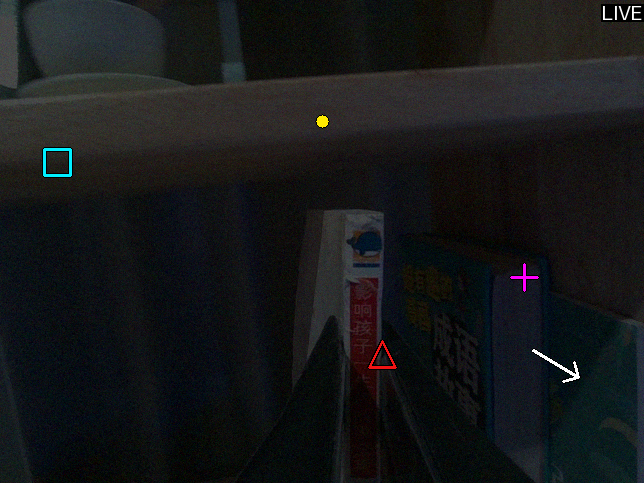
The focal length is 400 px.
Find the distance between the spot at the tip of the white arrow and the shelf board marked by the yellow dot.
21.3 centimetres

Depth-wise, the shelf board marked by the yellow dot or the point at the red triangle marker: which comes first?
the point at the red triangle marker

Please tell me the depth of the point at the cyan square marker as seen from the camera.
11.0 centimetres

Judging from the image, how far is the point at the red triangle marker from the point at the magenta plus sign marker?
18.8 centimetres

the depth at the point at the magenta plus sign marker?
23.9 centimetres

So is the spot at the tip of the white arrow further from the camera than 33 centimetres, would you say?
no

